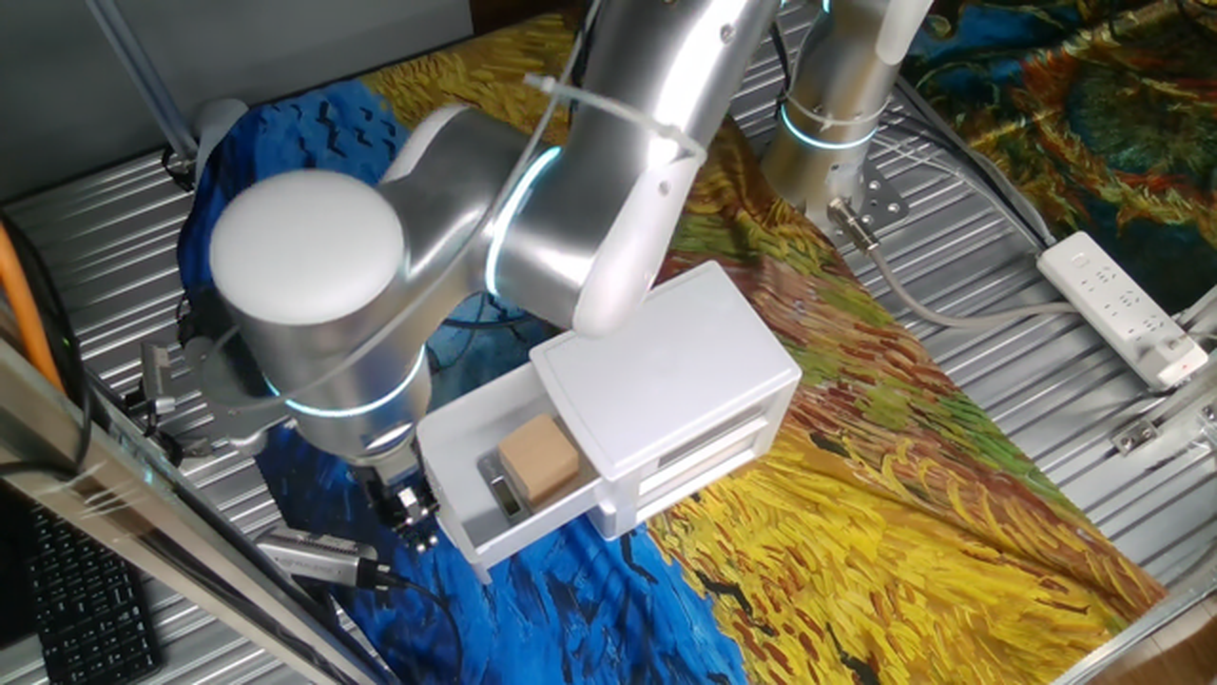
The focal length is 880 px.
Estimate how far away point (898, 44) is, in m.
0.953
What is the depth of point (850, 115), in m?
1.046
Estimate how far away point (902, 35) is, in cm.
93.4
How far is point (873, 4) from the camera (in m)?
0.903
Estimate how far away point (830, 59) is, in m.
0.996
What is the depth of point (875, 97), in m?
1.031
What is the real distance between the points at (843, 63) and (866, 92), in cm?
5.0
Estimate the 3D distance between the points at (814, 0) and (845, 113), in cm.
14.7
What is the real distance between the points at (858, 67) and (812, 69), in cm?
5.8
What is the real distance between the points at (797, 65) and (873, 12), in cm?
15.1
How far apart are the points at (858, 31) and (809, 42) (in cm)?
9.4
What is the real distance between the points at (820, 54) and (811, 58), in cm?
1.8
